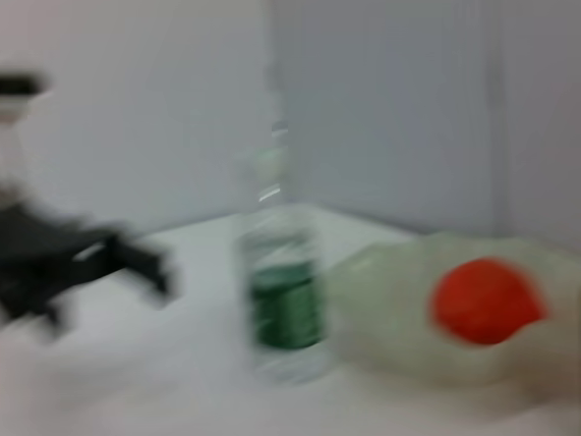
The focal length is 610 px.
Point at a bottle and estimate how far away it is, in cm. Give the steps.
Position in the image: (277, 242)
Edges: (241, 260), (314, 251)
Size in pixels = sqrt((314 - 241)**2 + (260 - 251)**2) = 74 px
Actual size ~ 5.6 cm
Depth = focal length * actual size / size in pixels = 610 * 5.6 / 74 = 46.2 cm
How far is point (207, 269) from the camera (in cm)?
73.4
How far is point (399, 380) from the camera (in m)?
0.45
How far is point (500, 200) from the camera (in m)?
0.68
